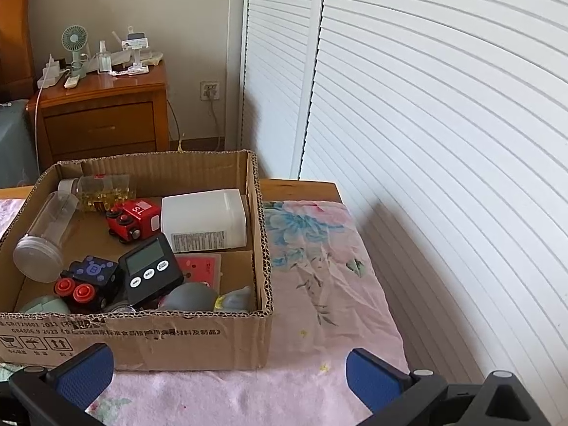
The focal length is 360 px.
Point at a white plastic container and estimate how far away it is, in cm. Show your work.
Position in the image: (198, 222)
Edge pixels: (162, 225), (245, 217)
Size in pixels = sqrt((245 - 162)**2 + (225 - 217)**2) = 83 px
Real size ~ 8.1 cm
Depth = focal length * real size / size in pixels = 360 * 8.1 / 83 = 35.1 cm
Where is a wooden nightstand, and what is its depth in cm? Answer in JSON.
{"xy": [106, 114], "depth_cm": 107.5}
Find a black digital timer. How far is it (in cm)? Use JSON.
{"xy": [152, 272], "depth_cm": 30.8}
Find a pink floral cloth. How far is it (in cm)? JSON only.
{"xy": [328, 296], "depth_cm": 35.3}
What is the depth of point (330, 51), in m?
0.605
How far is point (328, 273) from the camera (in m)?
0.374
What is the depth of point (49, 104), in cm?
99.4
